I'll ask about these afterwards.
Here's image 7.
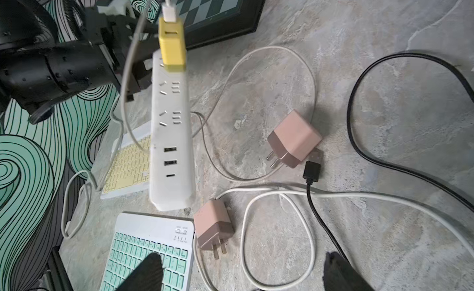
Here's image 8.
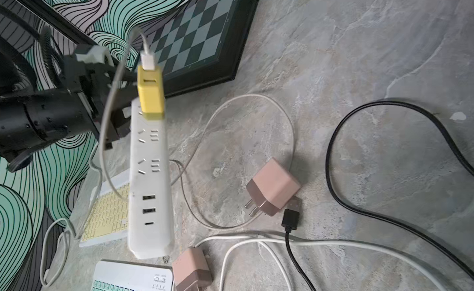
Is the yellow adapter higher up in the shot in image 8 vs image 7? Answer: no
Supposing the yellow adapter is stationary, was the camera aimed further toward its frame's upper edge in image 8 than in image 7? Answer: yes
